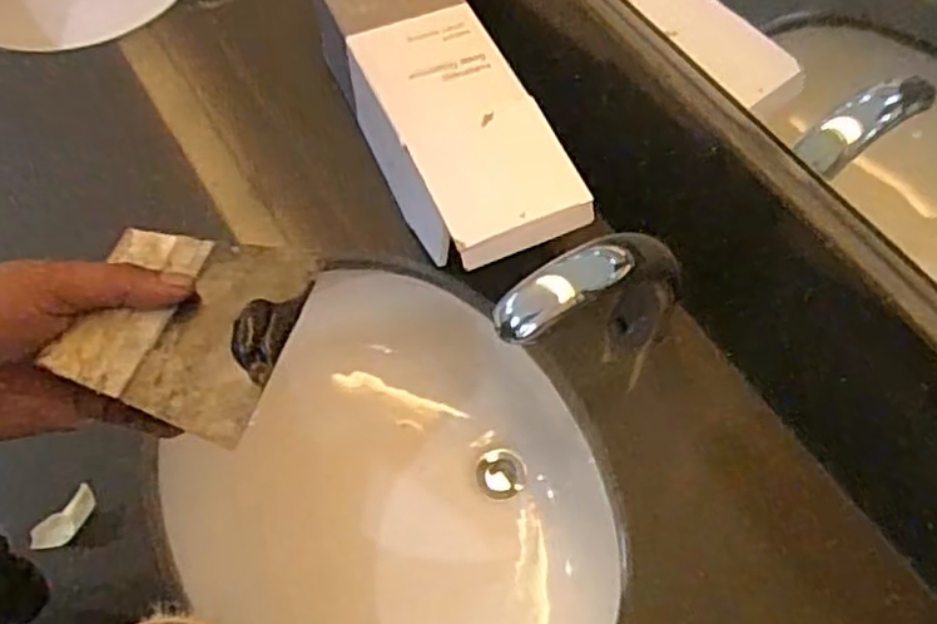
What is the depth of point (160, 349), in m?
0.37
